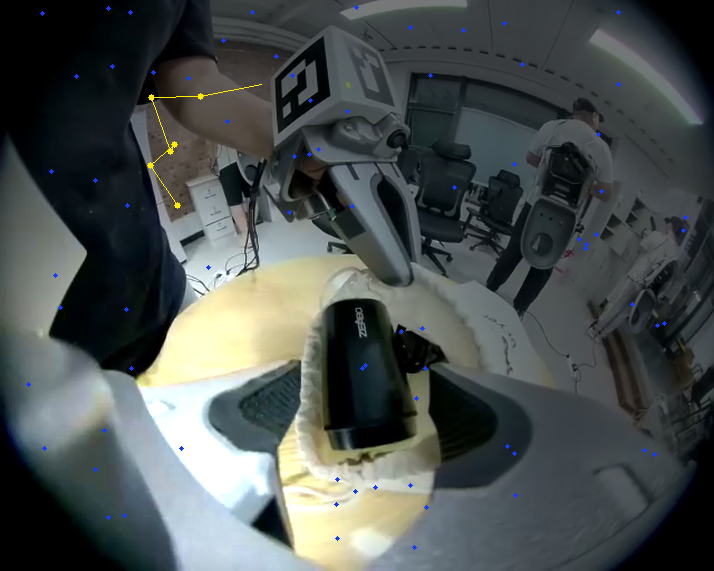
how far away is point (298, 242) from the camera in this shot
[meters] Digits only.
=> 1.723
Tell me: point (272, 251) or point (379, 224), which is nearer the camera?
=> point (379, 224)
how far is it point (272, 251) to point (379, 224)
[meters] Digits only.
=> 1.756
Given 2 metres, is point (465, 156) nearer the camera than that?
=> Yep
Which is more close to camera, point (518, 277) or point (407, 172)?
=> point (407, 172)
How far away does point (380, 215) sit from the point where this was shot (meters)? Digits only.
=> 0.115
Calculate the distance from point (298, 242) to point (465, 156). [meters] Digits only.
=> 1.839
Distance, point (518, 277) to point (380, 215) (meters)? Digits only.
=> 2.494
